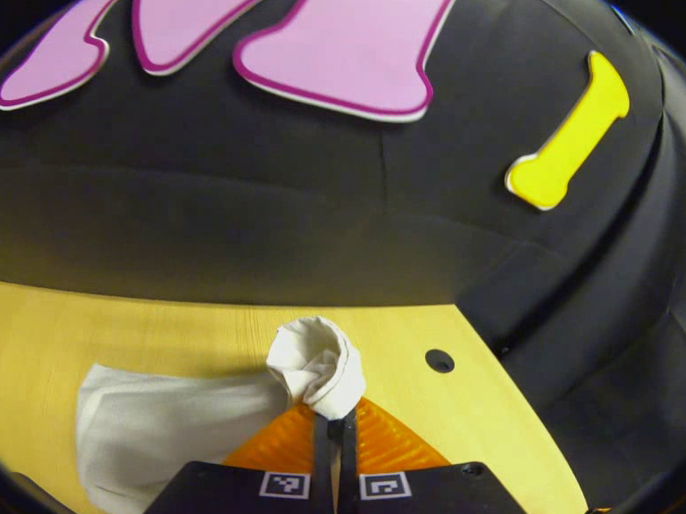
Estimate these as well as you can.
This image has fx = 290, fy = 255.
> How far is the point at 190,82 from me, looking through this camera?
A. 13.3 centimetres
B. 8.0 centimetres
A. 13.3 centimetres
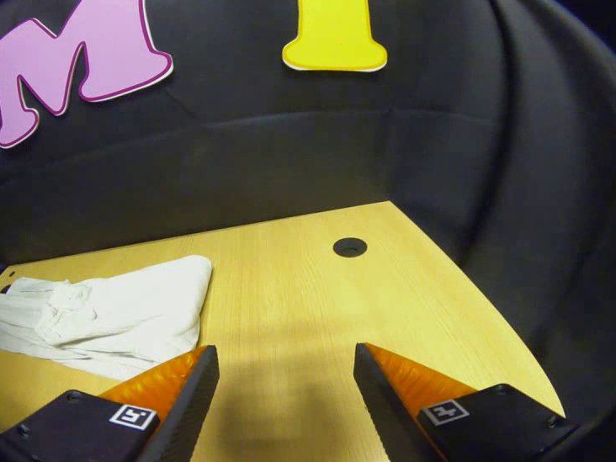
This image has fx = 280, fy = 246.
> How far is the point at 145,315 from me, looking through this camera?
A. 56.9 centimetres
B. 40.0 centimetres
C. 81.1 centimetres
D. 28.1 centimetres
D. 28.1 centimetres
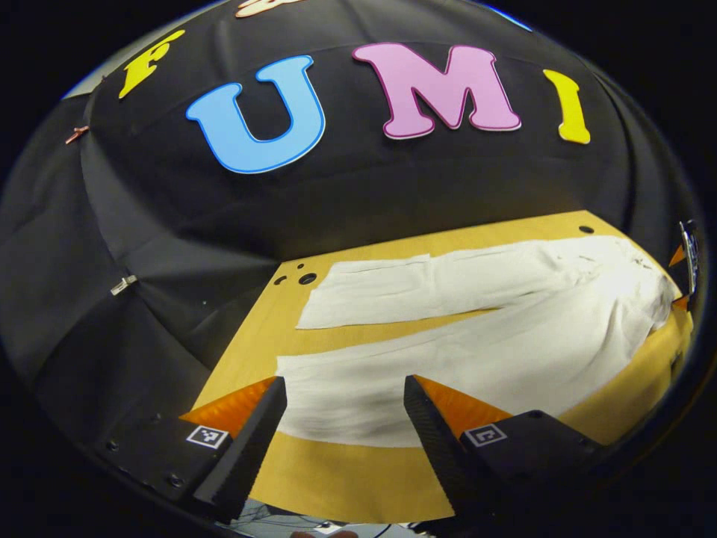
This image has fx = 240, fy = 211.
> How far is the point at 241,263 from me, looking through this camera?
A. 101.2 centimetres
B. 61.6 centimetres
B. 61.6 centimetres
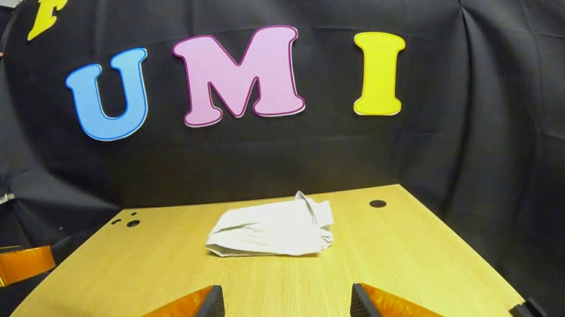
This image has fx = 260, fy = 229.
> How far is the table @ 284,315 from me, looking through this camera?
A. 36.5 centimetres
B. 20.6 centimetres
A. 36.5 centimetres
